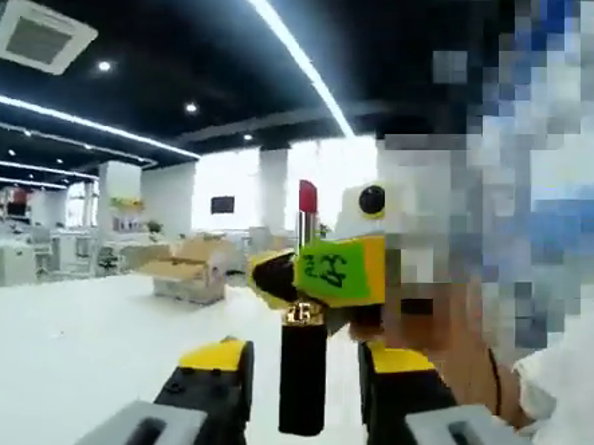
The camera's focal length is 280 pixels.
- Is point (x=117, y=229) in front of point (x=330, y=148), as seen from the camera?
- Yes.
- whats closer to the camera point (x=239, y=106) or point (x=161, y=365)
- Point (x=161, y=365).
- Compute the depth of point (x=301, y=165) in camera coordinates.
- ~5.75 meters.
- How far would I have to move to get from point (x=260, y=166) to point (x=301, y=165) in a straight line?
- ~0.94 meters.
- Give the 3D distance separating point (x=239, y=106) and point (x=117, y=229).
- ~3.14 meters.
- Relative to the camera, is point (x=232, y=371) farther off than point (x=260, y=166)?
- No.
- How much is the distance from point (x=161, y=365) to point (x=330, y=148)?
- ~5.57 meters.
